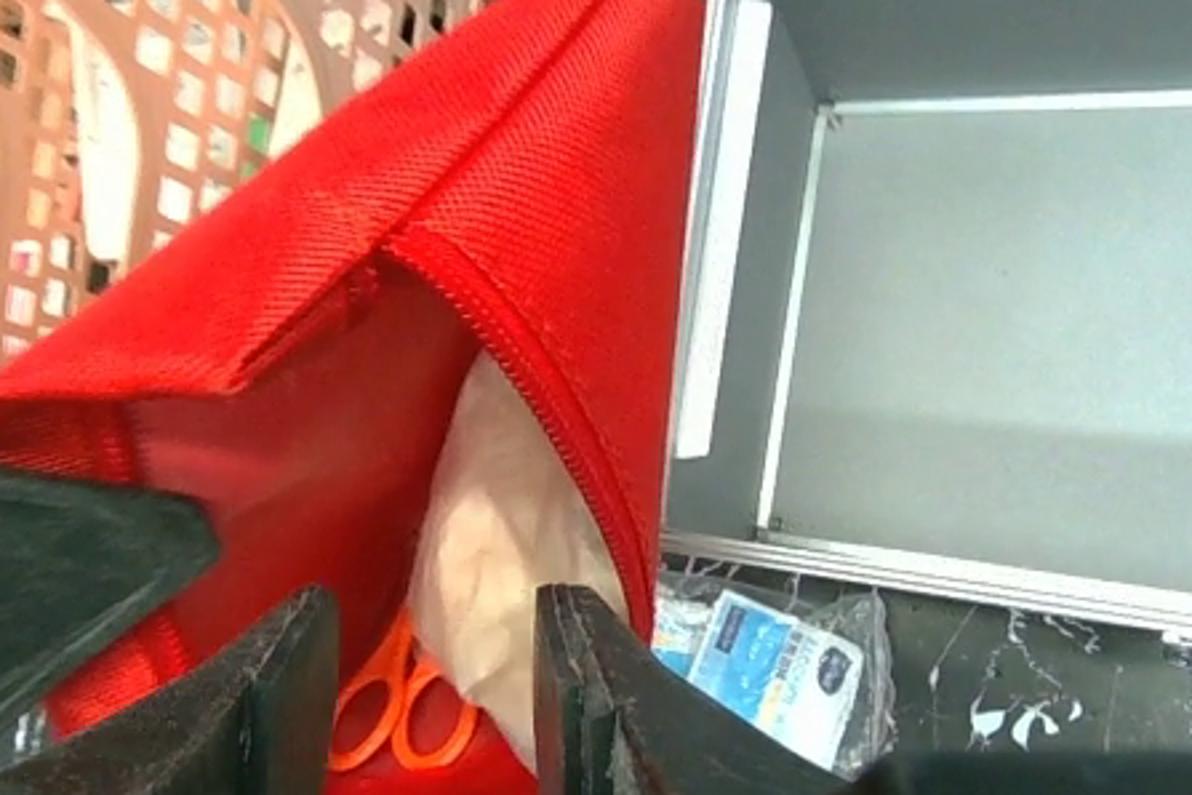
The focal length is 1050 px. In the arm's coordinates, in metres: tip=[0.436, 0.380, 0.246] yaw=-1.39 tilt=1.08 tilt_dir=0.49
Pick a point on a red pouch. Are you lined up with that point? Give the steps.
Red pouch: pixel (492, 201)
Going straight down, the gripper lands at: (785, 606)
Offset right in the image ≈ 0.016 m (measured parallel to the ground, though from here the point appears left of the landing spot)
Offset up in the image ≈ 0.051 m
Image right, in the arm's axes = (cos(yaw), sin(yaw)) = (cos(-1.39), sin(-1.39)) = (0.180, -0.984)
Image up, in the arm's axes = (-sin(yaw), cos(yaw)) = (0.984, 0.180)
Move = offset right × image right + offset up × image up = 0.016 × (0.180, -0.984) + 0.051 × (0.984, 0.180) = (0.053, -0.007) m
Goal = tip + move = (0.436, 0.380) + (0.053, -0.007) = (0.489, 0.373) m
Length of the move = √(0.053² + (-0.007)²) = 0.053 m
Lined up (within 0.02 m)? 0.053 ≥ 0.02, so no
